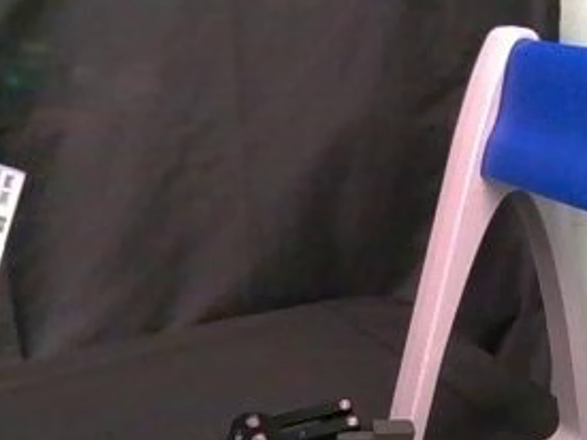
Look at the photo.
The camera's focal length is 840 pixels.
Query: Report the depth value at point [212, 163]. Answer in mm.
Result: 748 mm.
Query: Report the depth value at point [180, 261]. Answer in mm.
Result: 759 mm.
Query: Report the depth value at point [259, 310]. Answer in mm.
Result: 800 mm.
